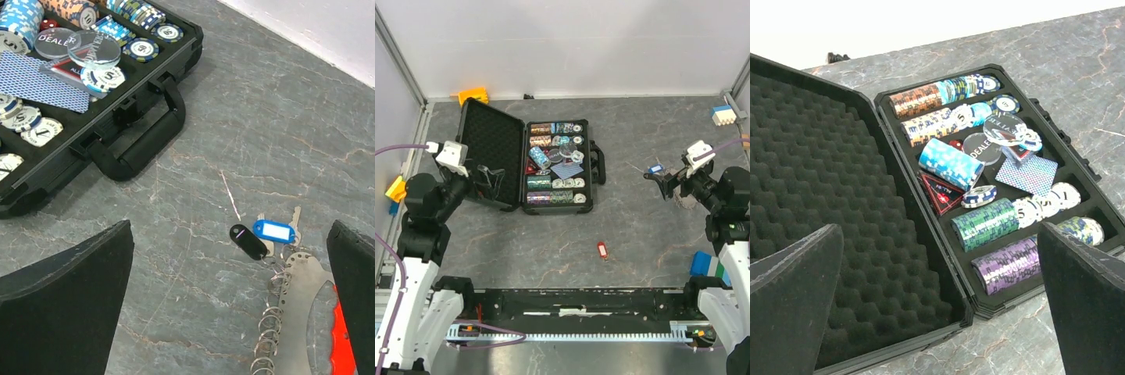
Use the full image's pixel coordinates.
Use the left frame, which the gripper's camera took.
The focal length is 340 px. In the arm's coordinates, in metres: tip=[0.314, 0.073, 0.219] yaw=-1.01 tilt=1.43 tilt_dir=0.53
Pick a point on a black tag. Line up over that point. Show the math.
Black tag: pixel (248, 241)
Where the gripper would land: (187, 315)
Offset right in the image ≈ 0.061 m
Offset up in the image ≈ 0.079 m
Image right, in the arm's axes = (cos(yaw), sin(yaw)) = (cos(-1.01), sin(-1.01)) = (0.532, -0.847)
Image up, in the arm's axes = (-sin(yaw), cos(yaw)) = (0.847, 0.532)
Move = offset right * image right + offset up * image up = 0.061 * (0.532, -0.847) + 0.079 * (0.847, 0.532) = (0.099, -0.010) m
Goal = tip + move = (0.314, 0.073) + (0.099, -0.010) = (0.413, 0.063) m
Length of the move = sqrt(0.099^2 + (-0.010)^2) = 0.100 m
Lined up before moving (within 0.02 m)? 0.100 >= 0.02, so no
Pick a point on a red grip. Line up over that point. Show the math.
Red grip: pixel (340, 344)
Where the gripper would land: (187, 315)
Offset right in the image ≈ 0.154 m
Offset up in the image ≈ -0.024 m
Image right, in the arm's axes = (cos(yaw), sin(yaw)) = (cos(-1.01), sin(-1.01)) = (0.532, -0.847)
Image up, in the arm's axes = (-sin(yaw), cos(yaw)) = (0.847, 0.532)
Move = offset right * image right + offset up * image up = 0.154 * (0.532, -0.847) + (-0.024) * (0.847, 0.532) = (0.062, -0.143) m
Goal = tip + move = (0.314, 0.073) + (0.062, -0.143) = (0.376, -0.070) m
Length of the move = sqrt(0.062^2 + (-0.143)^2) = 0.156 m
Lined up before moving (within 0.02 m)? 0.156 >= 0.02, so no
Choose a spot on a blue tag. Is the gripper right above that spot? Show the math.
Blue tag: pixel (272, 231)
Where the gripper would land: (187, 315)
Offset right in the image ≈ 0.089 m
Offset up in the image ≈ 0.091 m
Image right, in the arm's axes = (cos(yaw), sin(yaw)) = (cos(-1.01), sin(-1.01)) = (0.532, -0.847)
Image up, in the arm's axes = (-sin(yaw), cos(yaw)) = (0.847, 0.532)
Move = offset right * image right + offset up * image up = 0.089 * (0.532, -0.847) + 0.091 * (0.847, 0.532) = (0.124, -0.027) m
Goal = tip + move = (0.314, 0.073) + (0.124, -0.027) = (0.438, 0.046) m
Length of the move = sqrt(0.124^2 + (-0.027)^2) = 0.127 m
Lined up (within 0.02 m)? 0.127 >= 0.02, so no
